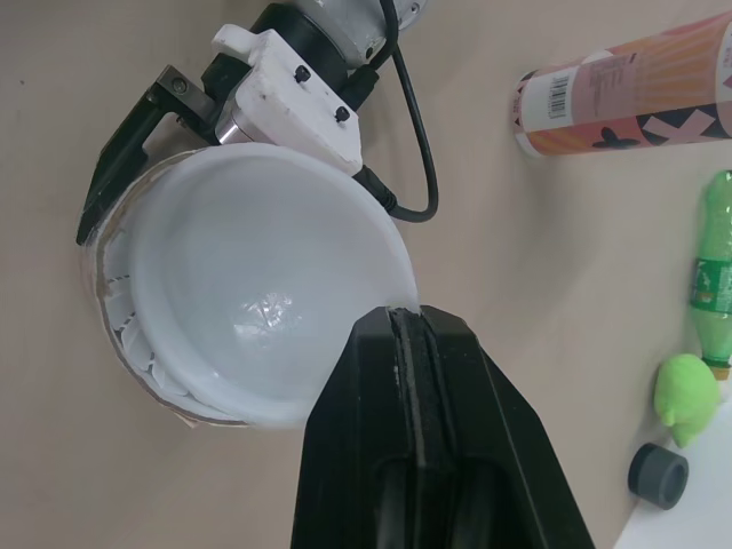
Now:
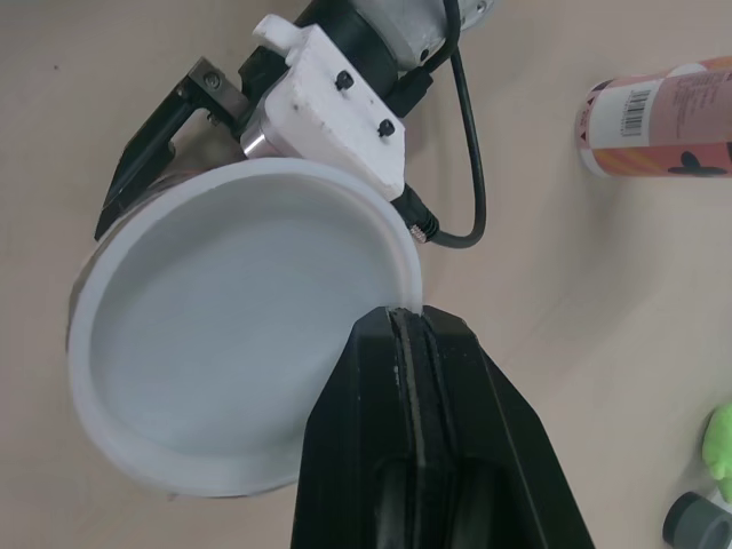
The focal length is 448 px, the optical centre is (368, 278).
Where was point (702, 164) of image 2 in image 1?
[619, 137]
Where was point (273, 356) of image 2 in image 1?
[272, 305]
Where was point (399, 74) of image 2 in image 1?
[349, 73]
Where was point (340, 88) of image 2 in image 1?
[299, 81]
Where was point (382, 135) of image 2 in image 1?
[339, 120]
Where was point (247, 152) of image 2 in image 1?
[223, 141]
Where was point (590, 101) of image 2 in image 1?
[520, 90]
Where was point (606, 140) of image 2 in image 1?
[537, 123]
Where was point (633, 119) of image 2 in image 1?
[557, 102]
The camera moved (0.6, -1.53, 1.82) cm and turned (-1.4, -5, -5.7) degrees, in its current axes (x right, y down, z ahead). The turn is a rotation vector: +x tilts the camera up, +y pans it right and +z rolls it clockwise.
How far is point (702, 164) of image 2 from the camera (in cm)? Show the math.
In image 1: (619, 137)
Lens distortion: small
Corrected for the turn = (619, 137) rotated by (1.4, 5, 5.7) degrees = (690, 146)
Parallax in y = 146 - 164 = -18 px
Pixels from centre = 146 - 278 = -132 px
Depth = (focal length * move down - pixels from centre * move ahead) / parallax = (448 * (-1.53) - (-132) * 1.82) / (-18) = (-685.44 - (-240.24)) / (-18) = -445.2 / (-18) = 24.7 cm
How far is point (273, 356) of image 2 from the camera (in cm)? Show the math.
In image 1: (272, 305)
Lens distortion: small
Corrected for the turn = (272, 305) rotated by (1.4, 5, 5.7) degrees = (311, 286)
Parallax in y = 286 - 356 = -70 px
Pixels from centre = 286 - 278 = 8 px
Depth = (focal length * move down - pixels from centre * move ahead) / parallax = (448 * (-1.53) - 8 * 1.82) / (-70) = (-685.44 - 14.56) / (-70) = -700 / (-70) = 10.0 cm
